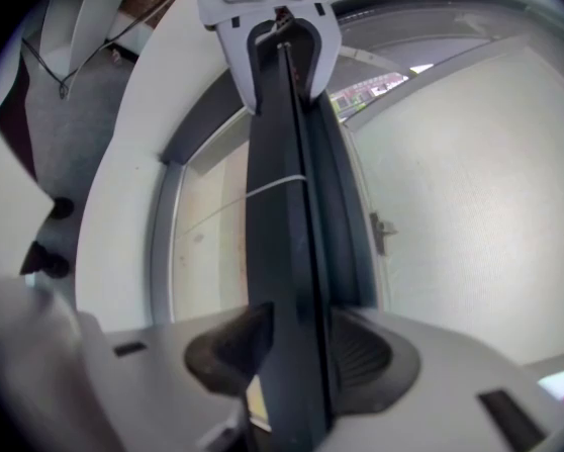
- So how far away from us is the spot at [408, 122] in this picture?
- 0.303 m.
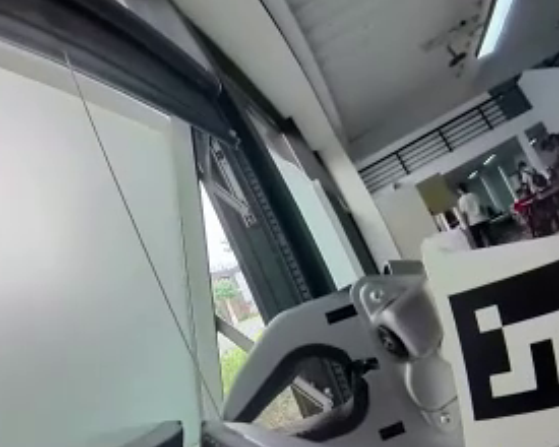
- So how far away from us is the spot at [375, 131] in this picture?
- 4.197 m.
